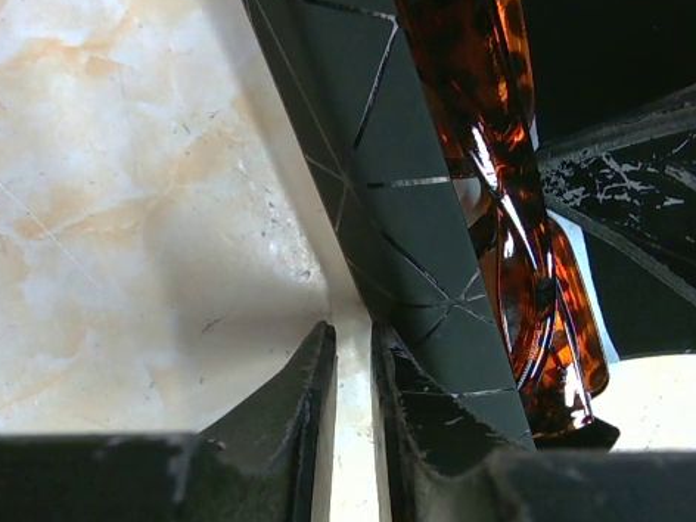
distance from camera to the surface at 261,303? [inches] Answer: 5.6in.
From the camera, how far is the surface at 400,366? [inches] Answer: 4.4in.
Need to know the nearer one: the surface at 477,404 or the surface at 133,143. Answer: The surface at 133,143.
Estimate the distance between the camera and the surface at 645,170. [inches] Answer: 5.0in.
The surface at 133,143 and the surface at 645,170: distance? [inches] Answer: 4.4in.
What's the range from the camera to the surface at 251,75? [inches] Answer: 5.1in.
